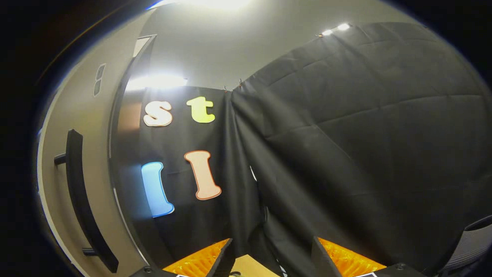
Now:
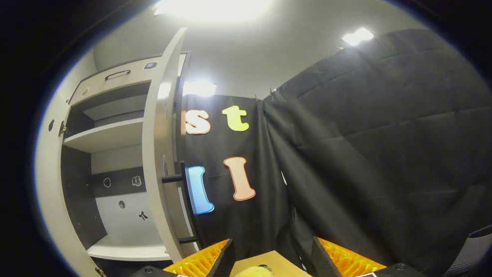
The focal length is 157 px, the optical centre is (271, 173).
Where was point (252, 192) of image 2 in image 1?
[217, 189]
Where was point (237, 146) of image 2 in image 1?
[201, 140]
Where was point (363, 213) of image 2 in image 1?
[345, 210]
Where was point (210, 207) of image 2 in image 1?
[170, 208]
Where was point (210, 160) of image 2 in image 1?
[170, 155]
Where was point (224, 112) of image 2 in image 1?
[188, 103]
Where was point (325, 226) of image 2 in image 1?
[302, 226]
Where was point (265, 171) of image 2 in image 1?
[233, 166]
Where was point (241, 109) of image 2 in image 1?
[207, 100]
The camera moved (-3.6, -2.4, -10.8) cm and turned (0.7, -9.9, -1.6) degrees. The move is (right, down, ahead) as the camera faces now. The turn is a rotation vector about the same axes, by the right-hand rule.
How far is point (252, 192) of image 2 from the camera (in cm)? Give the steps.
In image 1: (217, 189)
Lens distortion: small
Without the rotation = (217, 189) rotated by (-0.7, 9.9, 1.6) degrees = (245, 189)
Parallax in x = 245 − 252 = -7 px, too small to triangulate
Depth ≈ 105.1 cm
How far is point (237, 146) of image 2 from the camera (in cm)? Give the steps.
In image 1: (201, 140)
Lens distortion: too large to triangulate
Depth ≈ 107.6 cm
